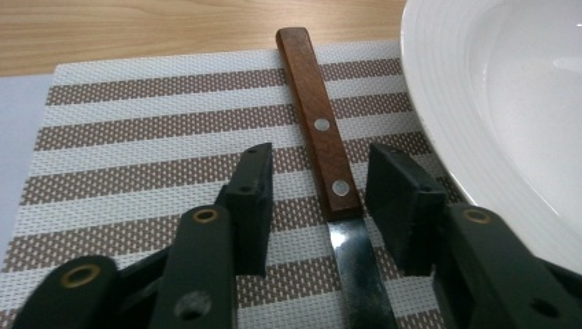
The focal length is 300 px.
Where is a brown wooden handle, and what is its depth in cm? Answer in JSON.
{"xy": [334, 180], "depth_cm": 10.6}
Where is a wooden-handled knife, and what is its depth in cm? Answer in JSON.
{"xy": [371, 314], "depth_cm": 9.1}
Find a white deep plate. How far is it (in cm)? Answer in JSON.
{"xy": [492, 51], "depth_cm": 13.4}
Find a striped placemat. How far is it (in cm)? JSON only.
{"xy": [154, 119], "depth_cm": 12.5}
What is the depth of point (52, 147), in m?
0.12
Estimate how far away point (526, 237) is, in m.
0.07
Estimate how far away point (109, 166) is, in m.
0.11
